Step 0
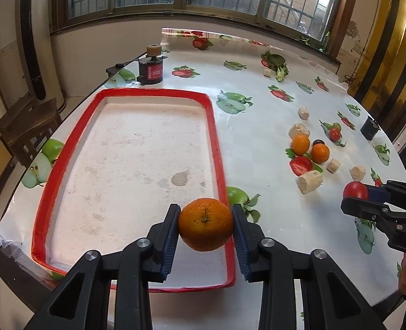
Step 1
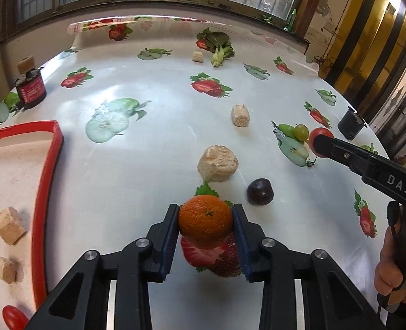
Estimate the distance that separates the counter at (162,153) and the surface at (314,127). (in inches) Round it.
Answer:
12
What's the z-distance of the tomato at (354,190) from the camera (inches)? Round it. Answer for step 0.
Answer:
5
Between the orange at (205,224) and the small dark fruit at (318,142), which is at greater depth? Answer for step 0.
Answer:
small dark fruit
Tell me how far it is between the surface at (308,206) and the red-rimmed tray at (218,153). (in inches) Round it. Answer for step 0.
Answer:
6
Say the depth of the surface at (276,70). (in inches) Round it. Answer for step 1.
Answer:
18
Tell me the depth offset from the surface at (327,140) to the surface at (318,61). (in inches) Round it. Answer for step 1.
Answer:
35
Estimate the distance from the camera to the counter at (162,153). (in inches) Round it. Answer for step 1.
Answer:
8
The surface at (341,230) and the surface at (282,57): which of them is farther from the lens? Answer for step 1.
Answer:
surface at (282,57)
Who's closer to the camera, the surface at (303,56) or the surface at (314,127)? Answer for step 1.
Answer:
surface at (314,127)
